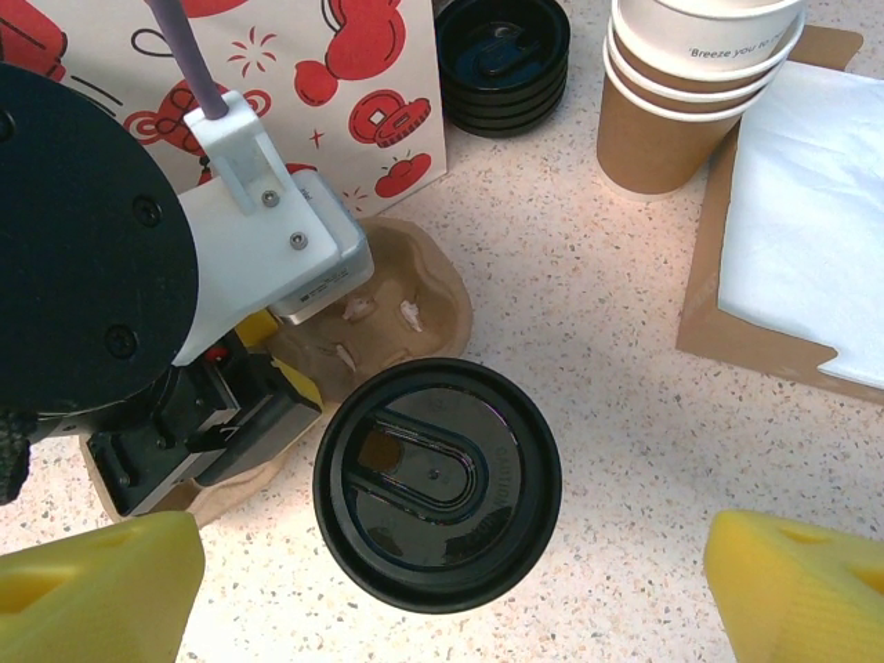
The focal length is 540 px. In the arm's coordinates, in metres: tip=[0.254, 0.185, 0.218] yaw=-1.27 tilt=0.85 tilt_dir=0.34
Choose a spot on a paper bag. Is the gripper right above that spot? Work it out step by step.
Paper bag: at (339, 79)
Going straight down, the gripper lands at: (465, 548)
Error right in the image ≈ -0.057 m
Error up in the image ≈ 0.211 m
Image right, in the arm's axes = (cos(yaw), sin(yaw)) = (cos(-1.27), sin(-1.27)) = (0.296, -0.955)
Image up, in the arm's axes = (-sin(yaw), cos(yaw)) = (0.955, 0.296)
Move = error right × image right + error up × image up = -0.057 × (0.296, -0.955) + 0.211 × (0.955, 0.296) = (0.185, 0.117) m
Goal = tip + move = (0.254, 0.185) + (0.185, 0.117) = (0.439, 0.302) m
Distance to move = √(0.185² + 0.117²) = 0.219 m
Lined up (within 0.02 m)? 0.219 ≥ 0.02, so no
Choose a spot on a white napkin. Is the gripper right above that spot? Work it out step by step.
White napkin: at (803, 256)
Going straight down, the gripper lands at: (465, 548)
Error right in the image ≈ 0.192 m
Error up in the image ≈ 0.154 m
Image right, in the arm's axes = (cos(yaw), sin(yaw)) = (cos(-1.27), sin(-1.27)) = (0.296, -0.955)
Image up, in the arm's axes = (-sin(yaw), cos(yaw)) = (0.955, 0.296)
Move = error right × image right + error up × image up = 0.192 × (0.296, -0.955) + 0.154 × (0.955, 0.296) = (0.204, -0.138) m
Goal = tip + move = (0.254, 0.185) + (0.204, -0.138) = (0.458, 0.047) m
Distance to move = √(0.204² + (-0.138)²) = 0.246 m
Lined up (within 0.02 m)? 0.246 ≥ 0.02, so no
